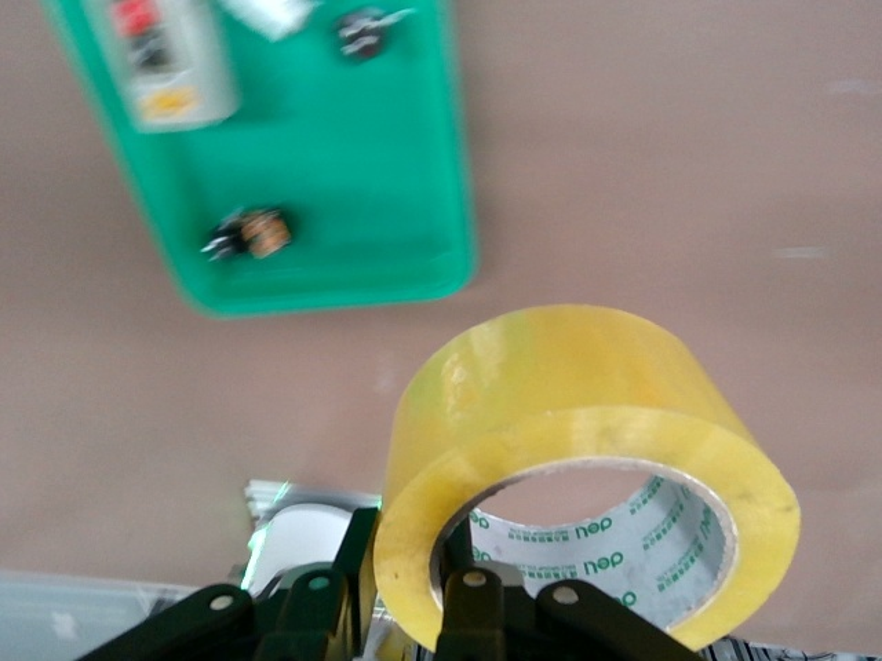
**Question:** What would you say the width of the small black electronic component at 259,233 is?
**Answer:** From the image, the width of the small black electronic component at 259,233 is estimated at 1.4 inches.

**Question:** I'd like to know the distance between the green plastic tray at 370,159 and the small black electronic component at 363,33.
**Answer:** The small black electronic component at 363,33 lies at a distance from the green plastic tray at 370,159 of about 4.1 inches.

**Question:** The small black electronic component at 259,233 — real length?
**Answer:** Judging from the image, the small black electronic component at 259,233 is about 2.5 inches long.

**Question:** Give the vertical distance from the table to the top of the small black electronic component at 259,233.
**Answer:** The top of the small black electronic component at 259,233 is 1.3 inches above the table.

